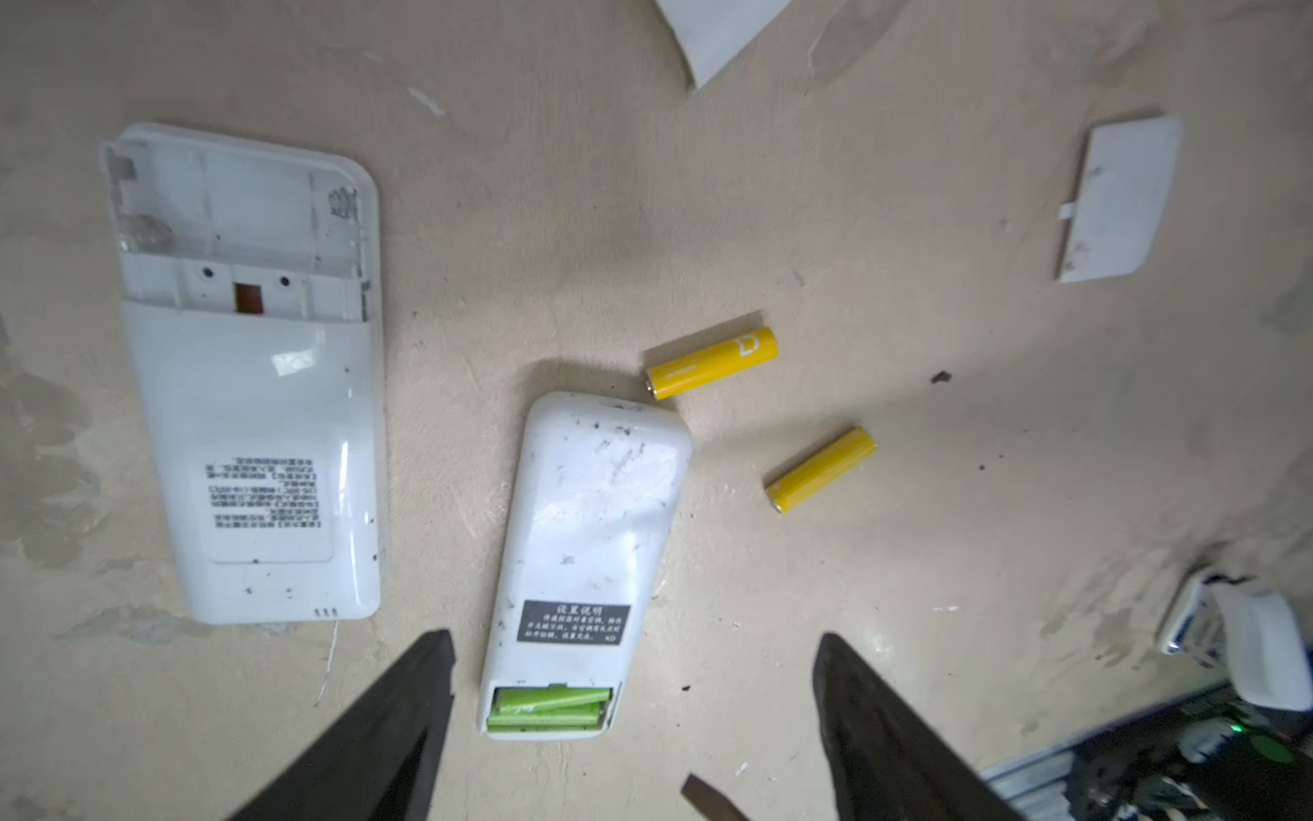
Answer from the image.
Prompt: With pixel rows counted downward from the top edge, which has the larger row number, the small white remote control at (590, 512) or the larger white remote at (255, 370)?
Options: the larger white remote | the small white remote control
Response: the small white remote control

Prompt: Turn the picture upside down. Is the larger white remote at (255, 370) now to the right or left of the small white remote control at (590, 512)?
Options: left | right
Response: right

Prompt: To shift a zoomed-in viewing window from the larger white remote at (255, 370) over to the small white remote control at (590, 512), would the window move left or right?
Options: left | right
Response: right

